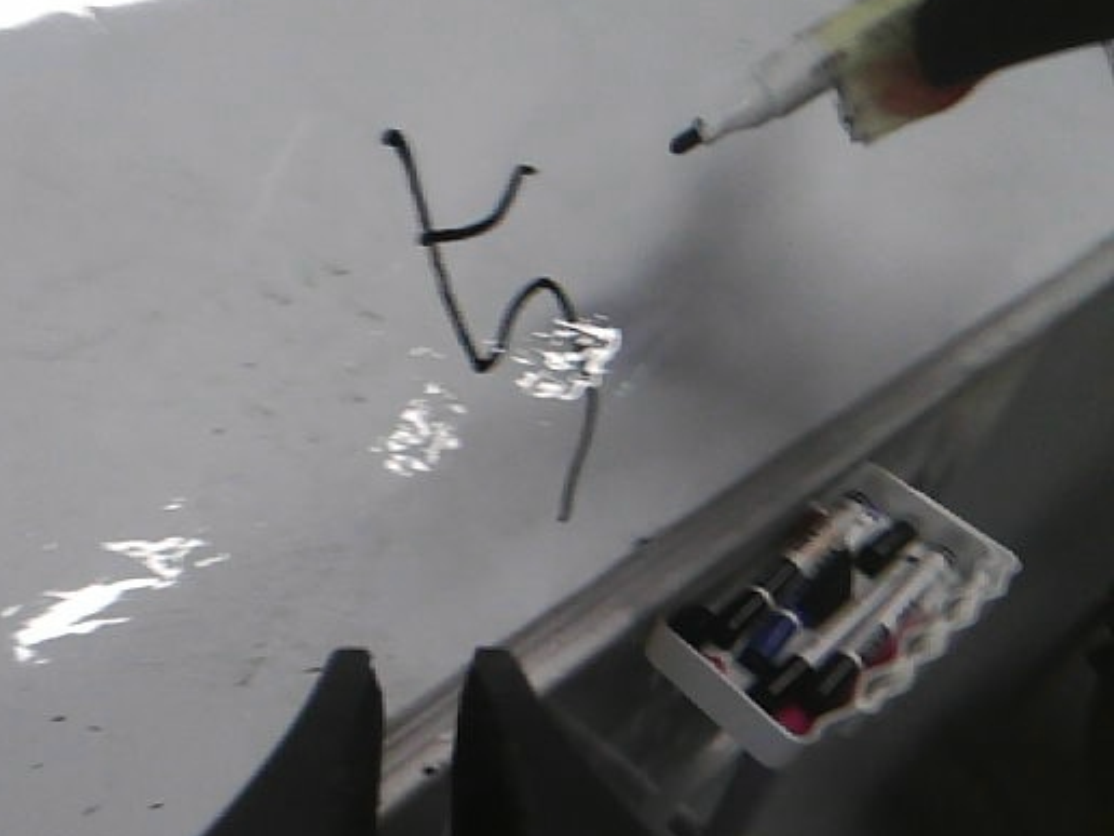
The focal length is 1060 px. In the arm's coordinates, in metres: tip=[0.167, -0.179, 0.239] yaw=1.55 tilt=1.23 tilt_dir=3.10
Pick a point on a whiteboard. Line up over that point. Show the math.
Whiteboard: pixel (89, 335)
Going straight down, the gripper lands at: (420, 726)
Offset right in the picture ≈ -0.071 m
Offset up in the picture ≈ 0.128 m
Picture right, in the arm's axes = (cos(yaw), sin(yaw)) = (cos(1.55), sin(1.55)) = (0.021, 1.000)
Picture up, in the arm's axes = (-sin(yaw), cos(yaw)) = (-1.000, 0.021)
Move = offset right × picture right + offset up × picture up = -0.071 × (0.021, 1.000) + 0.128 × (-1.000, 0.021) = (-0.129, -0.068) m
New position = tip + move = (0.167, -0.179) + (-0.129, -0.068) = (0.038, -0.247) m
Length of the move = √((-0.129)² + (-0.068)²) = 0.146 m
Lined up to begin with (within 0.02 m)? 0.146 ≥ 0.02, so no
